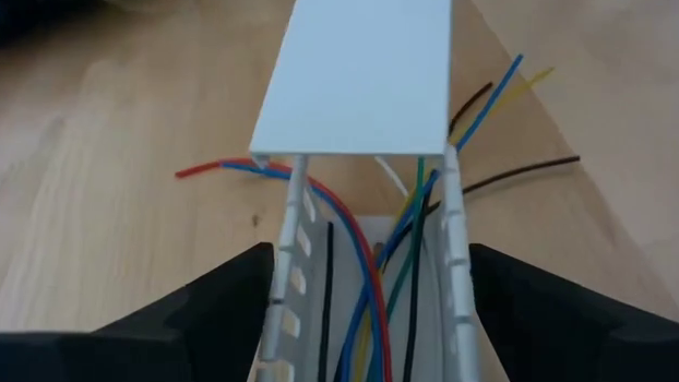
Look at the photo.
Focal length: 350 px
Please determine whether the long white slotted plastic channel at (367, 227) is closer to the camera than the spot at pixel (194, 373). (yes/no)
No.
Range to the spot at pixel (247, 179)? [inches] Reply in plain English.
The spot at pixel (247, 179) lies at roughly 6.7 in from the camera.
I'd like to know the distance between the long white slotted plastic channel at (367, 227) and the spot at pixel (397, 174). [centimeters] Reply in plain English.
The straight-line distance between the long white slotted plastic channel at (367, 227) and the spot at pixel (397, 174) is 3.1 cm.
